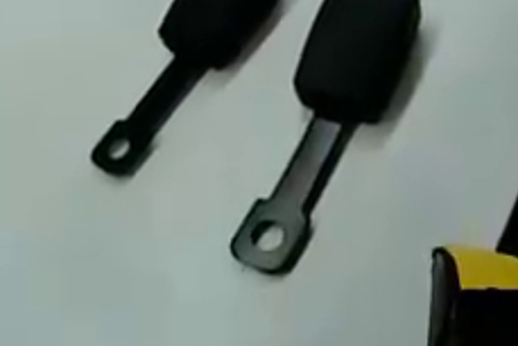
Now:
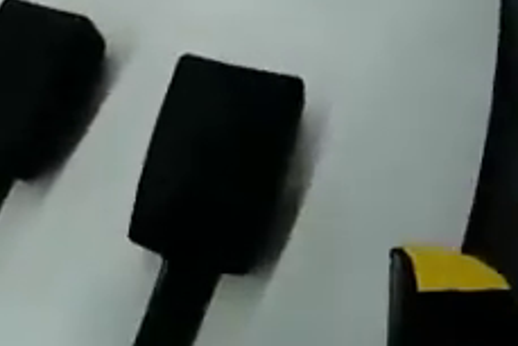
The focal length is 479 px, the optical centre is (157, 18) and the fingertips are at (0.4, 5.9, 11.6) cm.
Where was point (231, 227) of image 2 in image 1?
[367, 88]
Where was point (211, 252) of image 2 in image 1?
[352, 105]
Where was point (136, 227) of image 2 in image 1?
[299, 77]
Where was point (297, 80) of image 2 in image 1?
out of view
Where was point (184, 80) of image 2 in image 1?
out of view
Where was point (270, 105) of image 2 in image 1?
[397, 7]
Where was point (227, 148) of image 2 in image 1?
[366, 26]
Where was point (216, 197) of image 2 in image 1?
[357, 56]
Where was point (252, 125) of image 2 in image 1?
[383, 13]
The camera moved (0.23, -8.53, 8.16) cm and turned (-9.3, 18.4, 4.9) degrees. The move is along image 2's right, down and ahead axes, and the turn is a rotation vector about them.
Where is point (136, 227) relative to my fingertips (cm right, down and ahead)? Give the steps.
Same point in image 1: (299, 77)
Lens distortion: significant, but it mostly cancels in the depth
Corrected for the turn = (299, 77) rotated by (9.3, -18.4, -4.9) degrees = (142, -8)
Disparity in y = -8 − 227 = -235 px
Pixels from centre = -8 − 18 = -26 px
Depth = (focal length × move down − pixels from centre × move ahead) / disparity = (479 × (-8.53) − (-26) × 8.16) / (-235) = (-4085.87 − (-212.16)) / (-235) = -3873.71 / (-235) = 16.5 cm
Right of the camera ≈ -0.8 cm
Down from the camera ≈ 7.7 cm
Offset = (right, down, depth) − fingertips = (-0.8, 7.7, 16.5) − (0.4, 5.9, 11.6) = (-1.2, 1.8, 4.9) cm
Would the fingertips close on that exact spot? no
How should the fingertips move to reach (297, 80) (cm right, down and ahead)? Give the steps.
Same point in image 1: out of view, so can't triangulate
Depth ≈ 16.7 cm
Right of the camera ≈ 5.1 cm
Down from the camera ≈ 2.2 cm
Offset = (right, down, depth) − fingertips = (5.1, 2.2, 16.7) − (0.4, 5.9, 11.6) = (4.7, -3.7, 5.1) cm
Would the fingertips close on that exact spot? no
